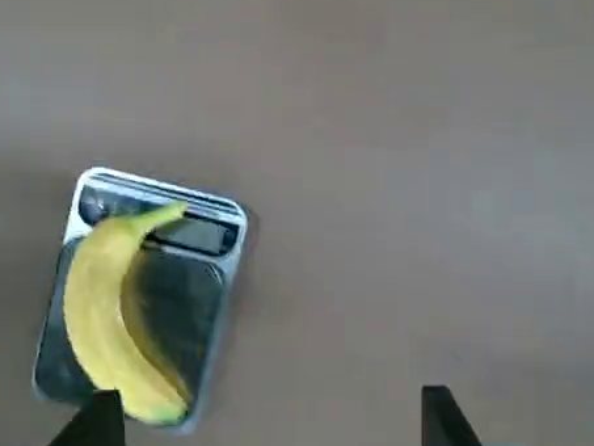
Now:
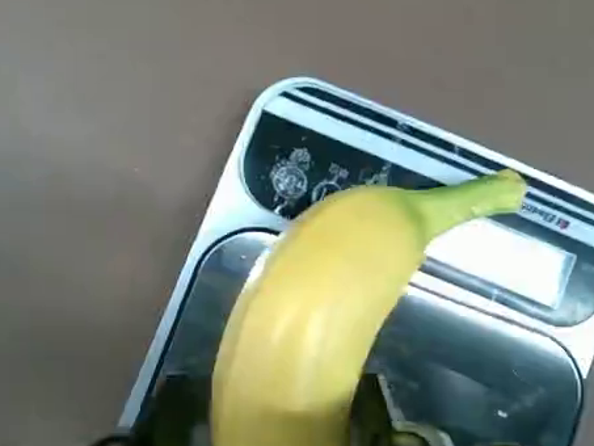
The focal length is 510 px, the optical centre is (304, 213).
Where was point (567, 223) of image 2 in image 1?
[217, 214]
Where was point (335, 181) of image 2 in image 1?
[112, 210]
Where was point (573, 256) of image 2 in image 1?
[222, 227]
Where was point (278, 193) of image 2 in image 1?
[90, 218]
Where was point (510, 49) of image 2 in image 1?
[200, 130]
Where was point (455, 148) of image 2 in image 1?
[162, 188]
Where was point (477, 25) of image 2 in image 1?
[183, 121]
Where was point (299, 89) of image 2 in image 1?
[97, 174]
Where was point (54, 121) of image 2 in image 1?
out of view
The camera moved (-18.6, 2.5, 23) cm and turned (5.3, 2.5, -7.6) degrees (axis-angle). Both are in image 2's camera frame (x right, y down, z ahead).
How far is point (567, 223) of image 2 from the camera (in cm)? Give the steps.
Same point in image 1: (217, 214)
Lens distortion: small
Without the rotation = (217, 214) rotated by (-5.3, -2.5, 7.6) degrees = (191, 248)
Parallax in x = 191 - 567 = -376 px
Pixels from centre = 191 - 304 = -113 px
Depth = (focal length · move right - pixels from centre · move ahead) / parallax = (510 · (-18.6) - (-113) · 23) / (-376) = (-9486 - (-2599)) / (-376) = -6887 / (-376) = 18.3 cm
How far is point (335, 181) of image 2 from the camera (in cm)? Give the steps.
Same point in image 1: (112, 210)
Lens distortion: small
Without the rotation = (112, 210) rotated by (-5.3, -2.5, 7.6) degrees = (85, 230)
Parallax in x = 85 - 335 = -250 px
Pixels from centre = 85 - 304 = -219 px
Depth = (focal length · move right - pixels from centre · move ahead) / parallax = (510 · (-18.6) - (-219) · 23) / (-250) = (-9486 - (-5037)) / (-250) = -4449 / (-250) = 17.8 cm
